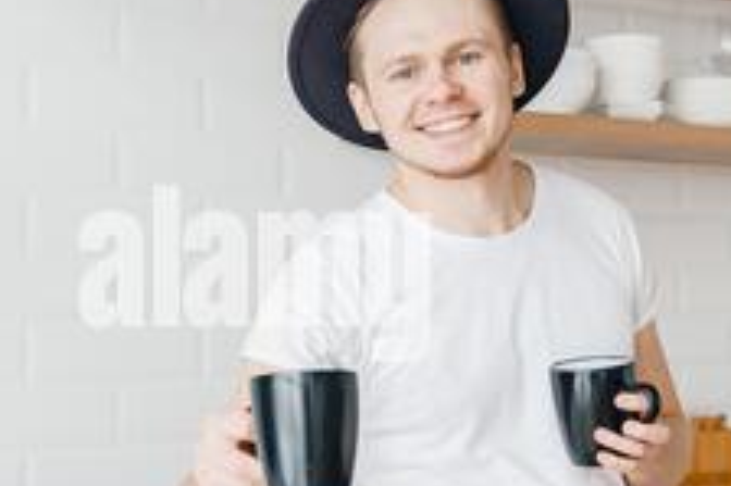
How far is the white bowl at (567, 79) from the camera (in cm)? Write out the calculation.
Edge pixels: (585, 48), (538, 114)
True size ≈ 12.8 cm
Size in pixels = √((585 - 538)² + (114 - 48)²) = 81 px
Focal length ≈ 2020 px
Depth = focal length · true size / size in pixels = 2020 · 12.8 / 81 = 319.2 cm
